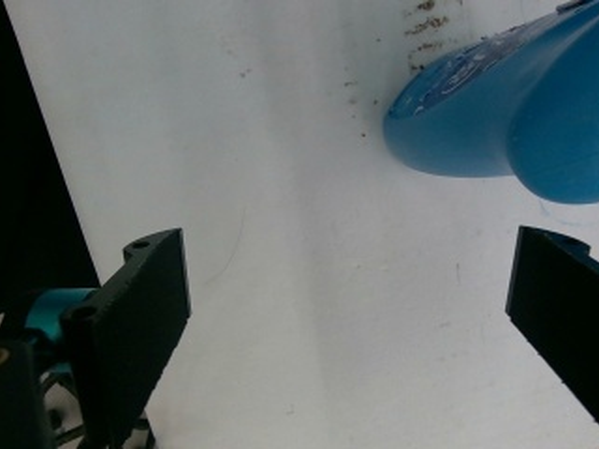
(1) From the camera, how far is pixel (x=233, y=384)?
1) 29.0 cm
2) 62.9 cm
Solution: 1) 29.0 cm
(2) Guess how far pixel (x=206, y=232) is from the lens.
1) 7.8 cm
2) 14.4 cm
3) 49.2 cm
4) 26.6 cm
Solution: 4) 26.6 cm
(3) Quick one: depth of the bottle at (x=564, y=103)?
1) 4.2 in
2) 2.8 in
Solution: 1) 4.2 in
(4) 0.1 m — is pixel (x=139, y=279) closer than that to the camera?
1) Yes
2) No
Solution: 1) Yes
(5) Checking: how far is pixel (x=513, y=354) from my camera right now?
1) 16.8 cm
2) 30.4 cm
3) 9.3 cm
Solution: 2) 30.4 cm
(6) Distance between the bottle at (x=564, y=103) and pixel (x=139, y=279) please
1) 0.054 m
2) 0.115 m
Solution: 2) 0.115 m
